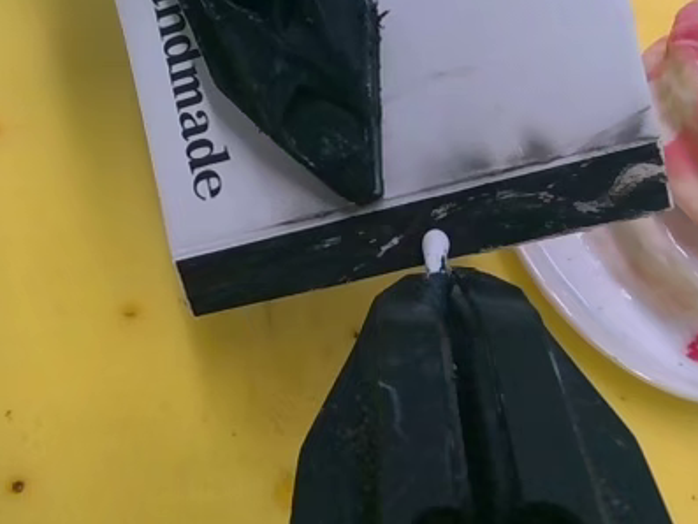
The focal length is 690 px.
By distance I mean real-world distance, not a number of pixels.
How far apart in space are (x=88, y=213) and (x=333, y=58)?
3.36 inches

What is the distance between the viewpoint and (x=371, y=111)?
105 millimetres

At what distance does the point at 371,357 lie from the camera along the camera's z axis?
75 millimetres

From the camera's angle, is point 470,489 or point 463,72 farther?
point 463,72

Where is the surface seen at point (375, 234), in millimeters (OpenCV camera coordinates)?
(5, -4, 113)

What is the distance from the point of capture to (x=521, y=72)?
102 millimetres

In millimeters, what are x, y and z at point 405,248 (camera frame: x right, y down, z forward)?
(9, -2, 112)

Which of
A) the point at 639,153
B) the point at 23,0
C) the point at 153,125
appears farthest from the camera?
the point at 23,0

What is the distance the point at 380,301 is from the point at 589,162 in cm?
4.1

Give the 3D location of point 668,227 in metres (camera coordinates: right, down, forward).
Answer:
(0.080, -0.008, 0.166)

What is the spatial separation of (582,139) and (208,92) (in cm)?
6.3

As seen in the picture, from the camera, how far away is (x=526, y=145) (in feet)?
0.340

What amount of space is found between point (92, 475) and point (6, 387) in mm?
25

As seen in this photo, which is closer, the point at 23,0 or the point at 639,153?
the point at 639,153

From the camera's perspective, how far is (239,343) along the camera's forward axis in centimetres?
15.7

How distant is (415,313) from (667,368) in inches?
4.77

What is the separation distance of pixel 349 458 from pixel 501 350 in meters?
0.021

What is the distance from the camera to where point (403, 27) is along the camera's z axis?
0.106m

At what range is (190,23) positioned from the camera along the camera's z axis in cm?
11.0

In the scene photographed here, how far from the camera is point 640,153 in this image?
0.329ft

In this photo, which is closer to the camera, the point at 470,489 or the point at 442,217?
the point at 470,489

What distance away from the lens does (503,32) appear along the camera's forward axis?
0.336 ft

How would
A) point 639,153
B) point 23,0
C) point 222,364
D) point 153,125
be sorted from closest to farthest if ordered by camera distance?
point 639,153 < point 153,125 < point 222,364 < point 23,0
